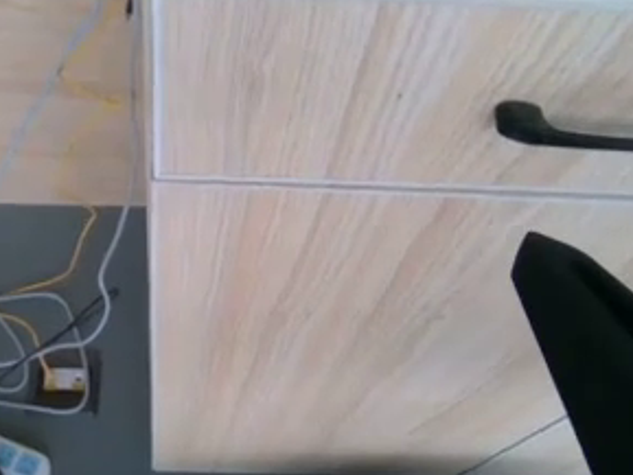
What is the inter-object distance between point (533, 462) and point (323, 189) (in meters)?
0.735

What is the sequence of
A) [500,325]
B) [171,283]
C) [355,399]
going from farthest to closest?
[355,399] > [500,325] > [171,283]

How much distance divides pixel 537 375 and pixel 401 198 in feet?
1.130

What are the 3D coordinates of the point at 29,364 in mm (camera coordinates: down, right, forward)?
(185, -419, 1017)

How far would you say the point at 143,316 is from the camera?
1.094 m

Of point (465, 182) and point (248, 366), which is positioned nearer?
point (465, 182)

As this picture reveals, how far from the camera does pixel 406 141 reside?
0.374 metres

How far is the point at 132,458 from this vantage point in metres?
1.004

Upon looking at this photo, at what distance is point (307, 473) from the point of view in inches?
39.94

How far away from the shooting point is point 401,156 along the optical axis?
38.5 centimetres

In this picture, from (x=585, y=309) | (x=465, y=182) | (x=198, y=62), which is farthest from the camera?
(x=465, y=182)

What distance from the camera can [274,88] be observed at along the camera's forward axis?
33.0cm

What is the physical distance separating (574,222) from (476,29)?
18.3 cm

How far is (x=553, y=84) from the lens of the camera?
0.350 meters

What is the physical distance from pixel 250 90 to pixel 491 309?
0.303 metres

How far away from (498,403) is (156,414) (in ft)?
1.124

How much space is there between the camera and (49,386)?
1011 millimetres

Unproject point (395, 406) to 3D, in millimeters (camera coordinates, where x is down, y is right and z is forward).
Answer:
(170, 76, 756)

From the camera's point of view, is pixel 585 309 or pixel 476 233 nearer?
pixel 585 309

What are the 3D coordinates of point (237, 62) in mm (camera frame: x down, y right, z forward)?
(-74, -34, 313)

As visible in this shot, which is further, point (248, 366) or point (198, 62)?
point (248, 366)

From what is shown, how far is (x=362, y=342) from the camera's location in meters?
0.604

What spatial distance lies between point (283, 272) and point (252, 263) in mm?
26
